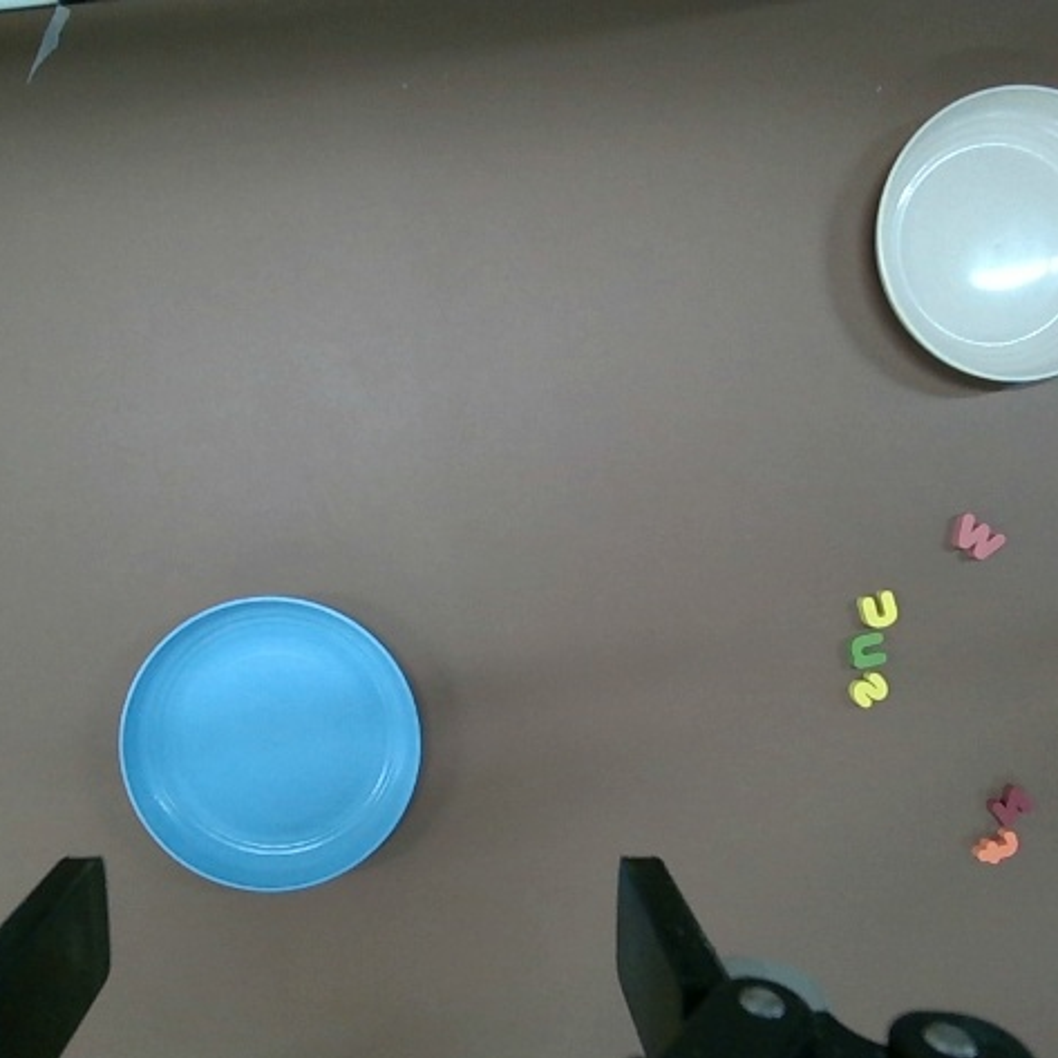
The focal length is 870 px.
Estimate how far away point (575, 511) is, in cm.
59.9
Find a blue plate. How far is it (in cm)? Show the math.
Position in the image: (271, 716)
Edges: (121, 744), (419, 744)
Span in the image = 419 - 121 = 298 px
Actual span: about 19.7 cm
Depth = focal length * actual span / span in the image = 870 * 19.7 / 298 = 57.5 cm
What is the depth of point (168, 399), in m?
0.58
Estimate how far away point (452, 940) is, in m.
0.61
